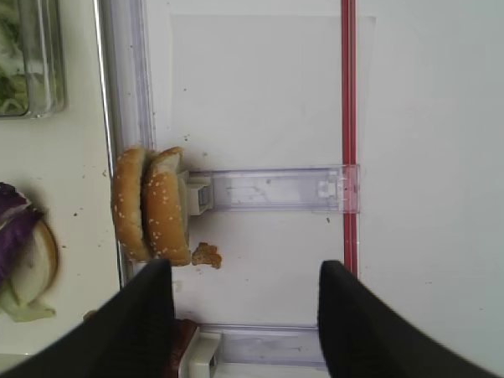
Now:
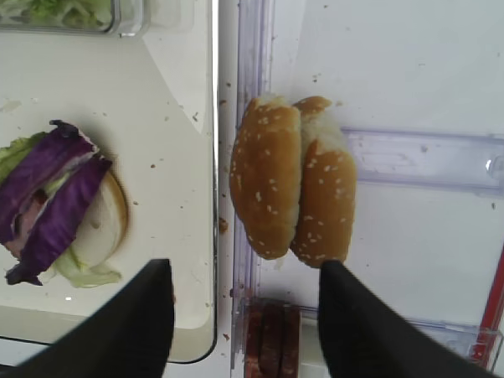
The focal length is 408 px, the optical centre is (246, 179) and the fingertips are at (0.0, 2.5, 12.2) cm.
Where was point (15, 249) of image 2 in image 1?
out of view
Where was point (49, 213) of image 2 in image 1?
out of view
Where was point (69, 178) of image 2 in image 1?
[6, 225]
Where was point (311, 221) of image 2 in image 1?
[152, 222]
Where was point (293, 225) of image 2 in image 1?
[138, 225]
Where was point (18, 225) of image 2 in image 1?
out of view
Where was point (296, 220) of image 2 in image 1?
[140, 221]
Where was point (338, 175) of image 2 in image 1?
[164, 187]
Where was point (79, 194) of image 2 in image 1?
[14, 237]
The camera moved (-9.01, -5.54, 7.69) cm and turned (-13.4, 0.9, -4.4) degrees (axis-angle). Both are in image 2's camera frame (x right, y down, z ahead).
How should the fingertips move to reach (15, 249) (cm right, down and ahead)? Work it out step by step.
In image 1: out of view, so can't triangulate
Depth ≈ 27.5 cm
Right of the camera ≈ -15.4 cm
Down from the camera ≈ 4.7 cm
Offset = (right, down, depth) - fingertips = (-15.4, 4.7, 27.5) - (0.0, 2.5, 12.2) = (-15.4, 2.2, 15.3) cm
Between the fingers? no
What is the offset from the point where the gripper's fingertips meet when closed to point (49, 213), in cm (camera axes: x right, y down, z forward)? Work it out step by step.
In image 1: out of view, so can't triangulate
Depth ≈ 24.7 cm
Right of the camera = (x - centre x) · depth / focal length = (49 - 246) · 24.7 / 408 = -11.9 cm
Down from the camera = (y - centre y) · depth / focal length = (213 - 179) · 24.7 / 408 = 2.1 cm
Offset = (right, down, depth) - fingertips = (-11.9, 2.1, 24.7) - (0.0, 2.5, 12.2) = (-11.9, -0.4, 12.5) cm
Between the fingers? no
